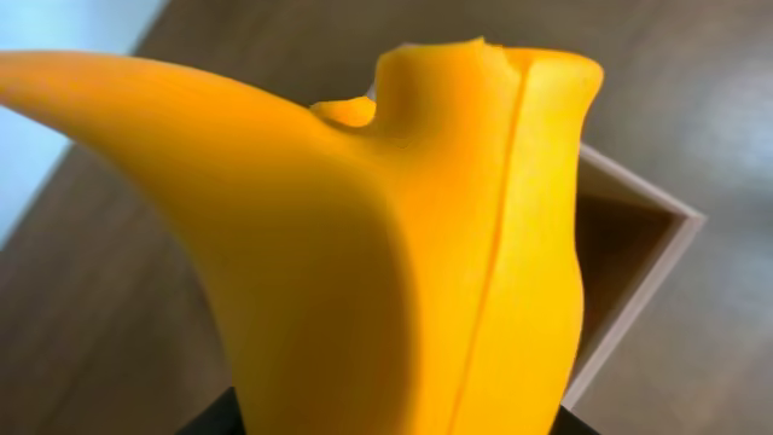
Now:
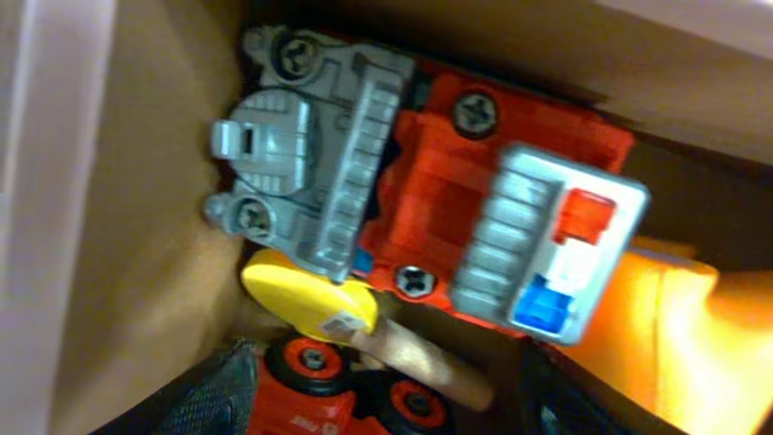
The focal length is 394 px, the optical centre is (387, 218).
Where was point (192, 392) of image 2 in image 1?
on the gripper
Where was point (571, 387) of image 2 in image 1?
on the gripper
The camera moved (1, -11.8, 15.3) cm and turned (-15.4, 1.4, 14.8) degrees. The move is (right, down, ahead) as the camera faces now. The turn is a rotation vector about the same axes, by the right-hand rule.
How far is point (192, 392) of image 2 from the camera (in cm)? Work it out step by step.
In image 1: it moves with the camera, so can't triangulate
Depth by eye ≈ 6.7 cm
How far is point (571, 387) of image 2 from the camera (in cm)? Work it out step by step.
In image 1: it moves with the camera, so can't triangulate
Depth by eye ≈ 6.8 cm
